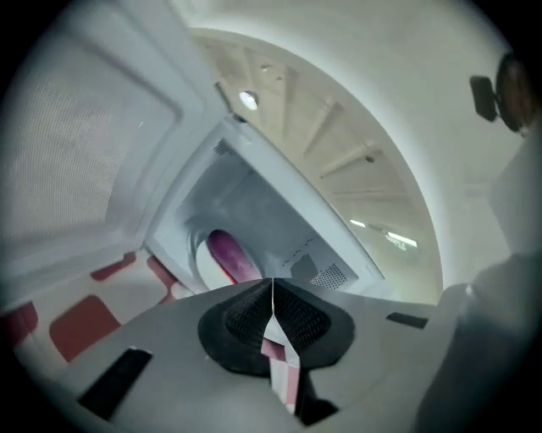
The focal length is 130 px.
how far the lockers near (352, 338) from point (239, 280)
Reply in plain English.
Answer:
The camera can't see the lockers from here.
